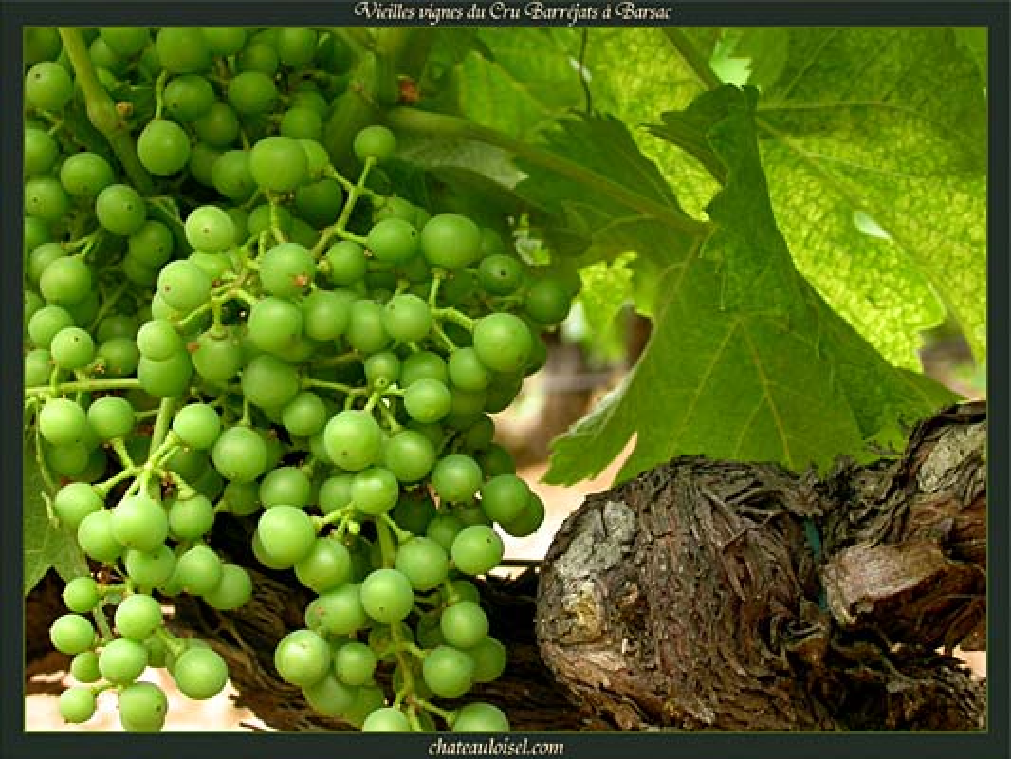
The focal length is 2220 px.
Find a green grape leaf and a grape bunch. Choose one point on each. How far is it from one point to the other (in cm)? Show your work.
Green grape leaf: at (744, 350), depth ≈ 53.5 cm
Grape bunch: at (264, 374), depth ≈ 42.8 cm
Difference across the image ≈ 10.4 cm
Depth difference = 53.5 − 42.8 = 10.7 cm
Straight-line distance = √(difference across the image² + depth difference²) = √(10.4² + 10.7²) = 14.9 cm
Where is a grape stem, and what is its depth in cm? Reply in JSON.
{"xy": [547, 160], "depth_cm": 49.5}
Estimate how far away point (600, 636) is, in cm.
42.6
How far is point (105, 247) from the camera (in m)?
0.477
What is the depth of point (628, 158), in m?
0.523
